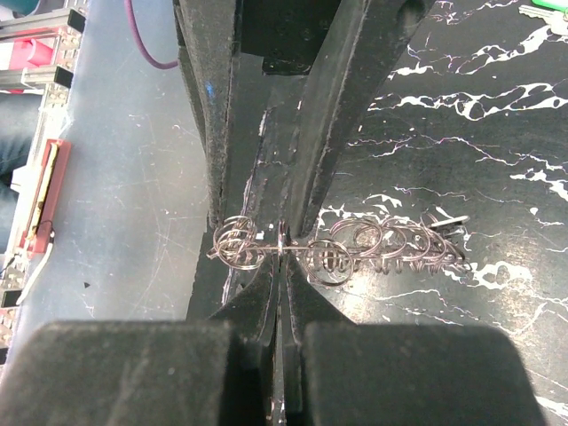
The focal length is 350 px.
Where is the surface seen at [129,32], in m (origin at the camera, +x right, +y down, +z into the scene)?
(-0.264, -0.313, 0.586)

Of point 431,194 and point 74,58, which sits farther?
point 74,58

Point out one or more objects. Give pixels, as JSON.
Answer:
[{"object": "keyring", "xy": [355, 250]}]

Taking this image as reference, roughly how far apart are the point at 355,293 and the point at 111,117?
0.489m

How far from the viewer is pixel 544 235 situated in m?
0.296

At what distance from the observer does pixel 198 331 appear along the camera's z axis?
0.033 metres

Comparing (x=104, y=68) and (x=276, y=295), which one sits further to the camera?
(x=104, y=68)

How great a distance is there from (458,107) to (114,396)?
381mm

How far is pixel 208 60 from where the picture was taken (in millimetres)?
96

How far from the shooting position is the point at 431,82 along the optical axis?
1.158 ft

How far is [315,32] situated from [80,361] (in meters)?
0.139

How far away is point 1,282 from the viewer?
0.637 m

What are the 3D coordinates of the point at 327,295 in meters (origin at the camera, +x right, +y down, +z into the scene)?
(0.046, 0.086, 0.375)

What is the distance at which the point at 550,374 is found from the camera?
283 mm

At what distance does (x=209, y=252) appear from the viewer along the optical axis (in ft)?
1.417

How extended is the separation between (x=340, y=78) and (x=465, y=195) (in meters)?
0.273

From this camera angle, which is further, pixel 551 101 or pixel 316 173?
pixel 551 101

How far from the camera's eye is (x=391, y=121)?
367 millimetres
